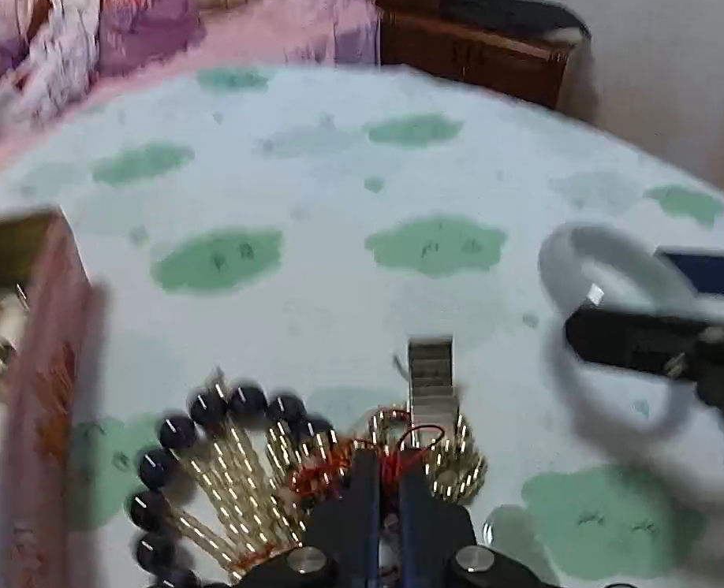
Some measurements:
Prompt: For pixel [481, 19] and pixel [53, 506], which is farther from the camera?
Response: pixel [481, 19]

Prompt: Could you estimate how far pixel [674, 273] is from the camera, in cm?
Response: 16.4 centimeters

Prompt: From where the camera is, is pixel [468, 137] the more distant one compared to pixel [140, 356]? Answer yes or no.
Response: yes

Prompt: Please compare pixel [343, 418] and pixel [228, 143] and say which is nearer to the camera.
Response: pixel [343, 418]

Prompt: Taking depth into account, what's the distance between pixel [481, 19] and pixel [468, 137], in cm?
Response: 110.8 centimeters

